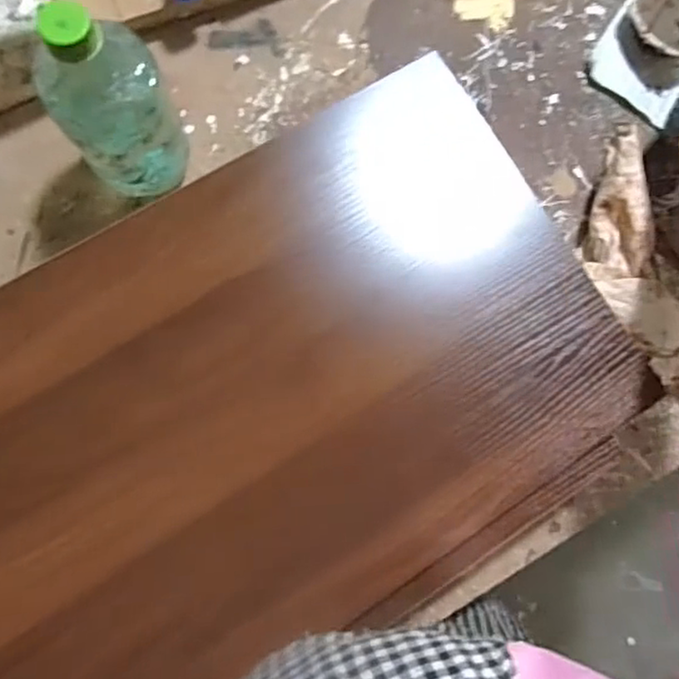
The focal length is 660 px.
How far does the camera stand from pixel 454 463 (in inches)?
18.56

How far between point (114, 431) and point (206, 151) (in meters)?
0.254

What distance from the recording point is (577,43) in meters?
0.616

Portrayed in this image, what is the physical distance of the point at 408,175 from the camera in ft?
1.570

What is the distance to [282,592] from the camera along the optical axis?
0.476 meters

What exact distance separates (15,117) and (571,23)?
521 millimetres

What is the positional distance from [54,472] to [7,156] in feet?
0.909

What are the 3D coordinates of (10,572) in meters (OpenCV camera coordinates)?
(-0.217, 0.152, 0.472)

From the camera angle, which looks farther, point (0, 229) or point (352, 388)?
point (0, 229)

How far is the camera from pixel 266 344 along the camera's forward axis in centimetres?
48.0

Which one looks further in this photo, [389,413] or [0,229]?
[0,229]

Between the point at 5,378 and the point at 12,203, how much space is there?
0.176 metres

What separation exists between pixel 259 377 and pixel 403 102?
0.762 feet

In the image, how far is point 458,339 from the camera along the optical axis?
476 mm

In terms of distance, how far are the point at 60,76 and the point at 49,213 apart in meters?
0.182

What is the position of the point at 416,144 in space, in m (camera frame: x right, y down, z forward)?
(0.059, -0.147, 0.482)

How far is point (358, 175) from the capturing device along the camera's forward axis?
0.478m

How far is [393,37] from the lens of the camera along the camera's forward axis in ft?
1.970

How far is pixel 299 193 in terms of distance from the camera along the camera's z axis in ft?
1.572

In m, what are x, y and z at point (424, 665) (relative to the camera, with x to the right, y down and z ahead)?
(0.037, 0.136, 0.288)
